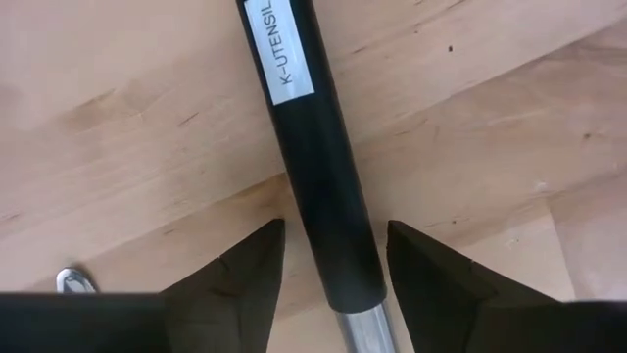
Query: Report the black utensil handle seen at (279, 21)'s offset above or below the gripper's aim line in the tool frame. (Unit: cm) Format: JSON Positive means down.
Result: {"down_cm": -6.5}
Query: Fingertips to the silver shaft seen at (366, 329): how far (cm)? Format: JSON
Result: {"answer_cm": 3.1}
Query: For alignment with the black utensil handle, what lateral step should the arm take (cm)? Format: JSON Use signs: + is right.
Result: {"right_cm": -1.8}
